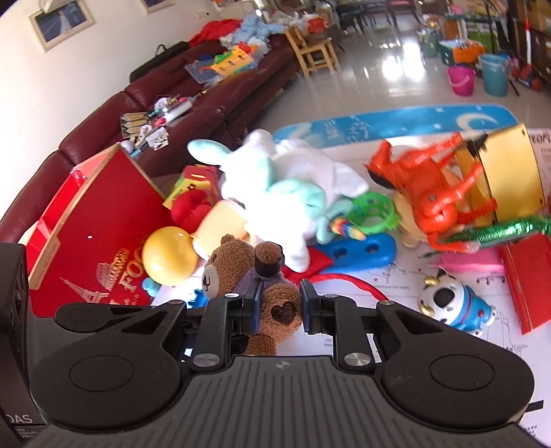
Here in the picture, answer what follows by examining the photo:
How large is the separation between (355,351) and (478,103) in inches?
70.59

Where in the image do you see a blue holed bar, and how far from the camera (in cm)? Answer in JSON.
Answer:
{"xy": [354, 251], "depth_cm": 29.8}

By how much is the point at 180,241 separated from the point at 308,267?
0.22m

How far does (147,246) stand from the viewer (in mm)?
376

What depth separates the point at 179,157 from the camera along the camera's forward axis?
1.26 metres

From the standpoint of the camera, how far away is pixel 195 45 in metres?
2.11

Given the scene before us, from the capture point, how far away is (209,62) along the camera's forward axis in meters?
1.96

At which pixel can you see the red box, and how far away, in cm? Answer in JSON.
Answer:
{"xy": [86, 241], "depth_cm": 33.6}

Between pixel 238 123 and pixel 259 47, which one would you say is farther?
pixel 259 47

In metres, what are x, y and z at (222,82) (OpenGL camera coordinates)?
(-0.481, 1.114, -1.783)

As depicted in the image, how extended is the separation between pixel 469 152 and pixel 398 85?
6.369ft

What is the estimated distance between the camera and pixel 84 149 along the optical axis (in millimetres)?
1313

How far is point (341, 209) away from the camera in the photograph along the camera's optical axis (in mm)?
294

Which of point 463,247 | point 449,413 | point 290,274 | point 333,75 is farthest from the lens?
point 333,75

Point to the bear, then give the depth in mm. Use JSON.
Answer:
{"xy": [227, 265], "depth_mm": 170}

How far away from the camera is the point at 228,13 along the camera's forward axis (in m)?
2.36

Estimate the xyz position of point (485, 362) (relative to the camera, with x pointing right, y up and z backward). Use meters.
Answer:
(0.052, -0.036, -0.044)

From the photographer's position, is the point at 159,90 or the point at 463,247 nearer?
the point at 463,247

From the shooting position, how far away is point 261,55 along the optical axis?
1.91 m

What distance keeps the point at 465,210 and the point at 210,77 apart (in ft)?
7.48
